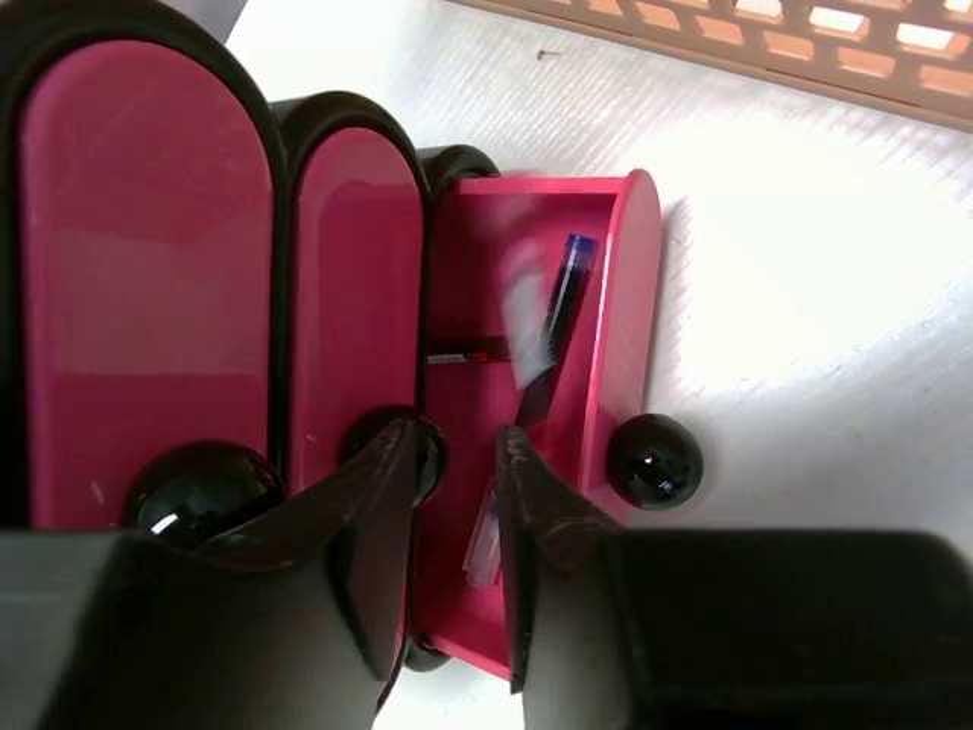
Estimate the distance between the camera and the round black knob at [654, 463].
approx. 179 mm
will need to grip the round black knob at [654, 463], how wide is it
approx. 29 mm
